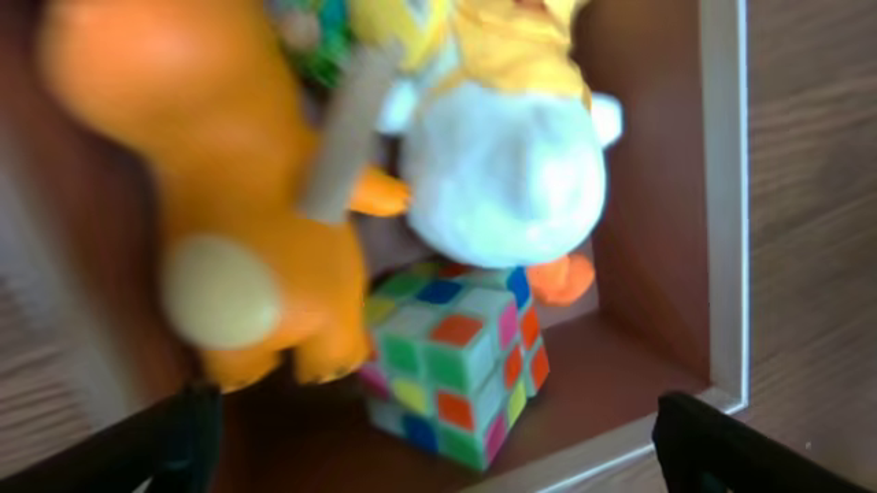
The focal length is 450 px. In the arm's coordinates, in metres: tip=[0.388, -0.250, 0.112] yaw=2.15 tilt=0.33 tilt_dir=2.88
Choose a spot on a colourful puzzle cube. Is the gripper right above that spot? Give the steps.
Colourful puzzle cube: pixel (452, 375)
Where the gripper would land: (374, 261)
Offset right in the picture ≈ 0.018 m
Offset up in the picture ≈ -0.022 m
Picture right, in the arm's axes = (cos(yaw), sin(yaw)) = (cos(2.15), sin(2.15)) = (-0.547, 0.837)
Picture up, in the arm's axes = (-sin(yaw), cos(yaw)) = (-0.837, -0.547)
Move = offset right × picture right + offset up × picture up = 0.018 × (-0.547, 0.837) + (-0.022) × (-0.837, -0.547) = (0.009, 0.027) m
New position = tip + move = (0.388, -0.250) + (0.009, 0.027) = (0.397, -0.223) m
Distance to move = √(0.009² + 0.027²) = 0.028 m
Lined up (within 0.02 m)? 0.028 ≥ 0.02, so no
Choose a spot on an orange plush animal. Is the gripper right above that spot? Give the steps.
Orange plush animal: pixel (169, 74)
Where the gripper would land: (374, 261)
Offset right in the picture ≈ -0.061 m
Offset up in the picture ≈ 0.072 m
Picture right, in the arm's axes = (cos(yaw), sin(yaw)) = (cos(2.15), sin(2.15)) = (-0.547, 0.837)
Picture up, in the arm's axes = (-sin(yaw), cos(yaw)) = (-0.837, -0.547)
Move = offset right × picture right + offset up × picture up = -0.061 × (-0.547, 0.837) + 0.072 × (-0.837, -0.547) = (-0.027, -0.090) m
New position = tip + move = (0.388, -0.250) + (-0.027, -0.090) = (0.361, -0.340) m
Distance to move = √((-0.027)² + (-0.090)²) = 0.094 m
Lined up (within 0.02 m)? 0.094 ≥ 0.02, so no
